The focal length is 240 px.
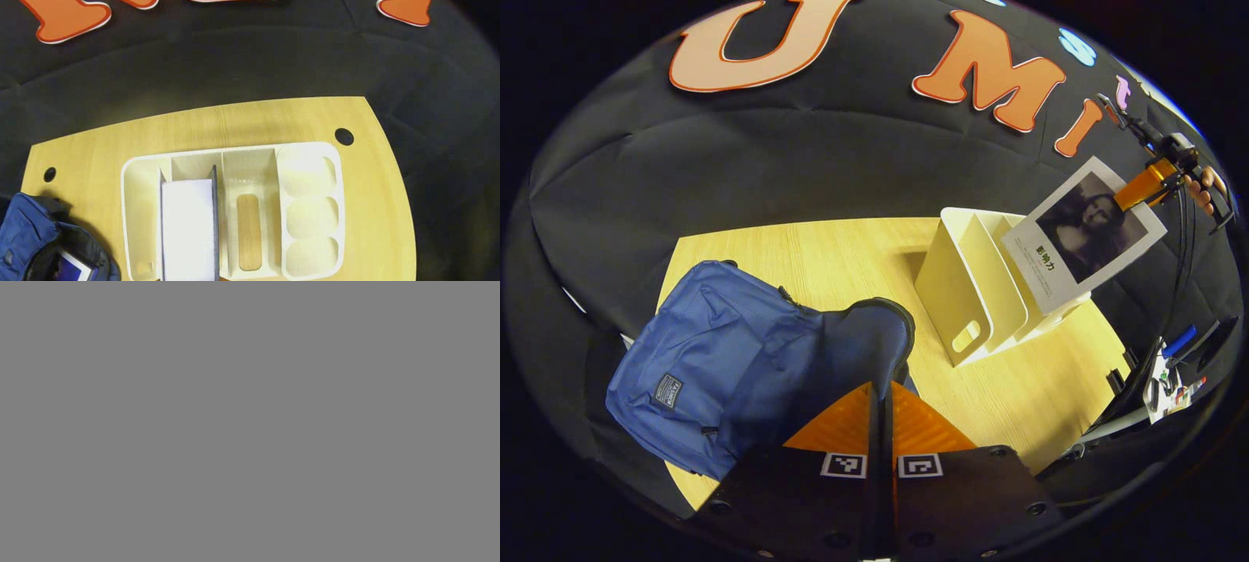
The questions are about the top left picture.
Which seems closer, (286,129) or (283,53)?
(283,53)

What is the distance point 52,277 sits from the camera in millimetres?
307

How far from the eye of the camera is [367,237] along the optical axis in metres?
0.455

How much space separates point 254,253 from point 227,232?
0.077 metres

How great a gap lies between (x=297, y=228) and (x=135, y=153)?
44.8 cm

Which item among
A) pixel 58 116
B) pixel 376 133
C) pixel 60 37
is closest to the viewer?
pixel 60 37

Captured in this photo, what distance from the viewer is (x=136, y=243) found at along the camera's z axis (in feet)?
1.092

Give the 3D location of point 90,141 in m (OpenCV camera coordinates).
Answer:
(-0.460, -0.016, 0.571)

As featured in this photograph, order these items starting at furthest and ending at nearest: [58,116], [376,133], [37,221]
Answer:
1. [376,133]
2. [58,116]
3. [37,221]

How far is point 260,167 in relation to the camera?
422mm

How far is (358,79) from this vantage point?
21.07 inches

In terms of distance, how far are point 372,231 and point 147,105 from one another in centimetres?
64.0

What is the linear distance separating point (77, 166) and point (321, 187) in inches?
24.45

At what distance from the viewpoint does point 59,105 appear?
40.7 cm

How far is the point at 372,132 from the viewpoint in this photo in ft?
2.007

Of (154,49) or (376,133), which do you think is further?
(376,133)

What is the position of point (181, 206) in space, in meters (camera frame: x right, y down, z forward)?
(-0.032, 0.036, 0.103)

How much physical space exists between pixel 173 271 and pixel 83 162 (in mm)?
614

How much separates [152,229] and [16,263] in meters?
0.394

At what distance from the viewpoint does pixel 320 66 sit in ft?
1.538

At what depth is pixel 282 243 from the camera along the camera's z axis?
0.312 m

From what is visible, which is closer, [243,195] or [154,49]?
[154,49]

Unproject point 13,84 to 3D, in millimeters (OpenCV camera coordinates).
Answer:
(-436, -166, 269)
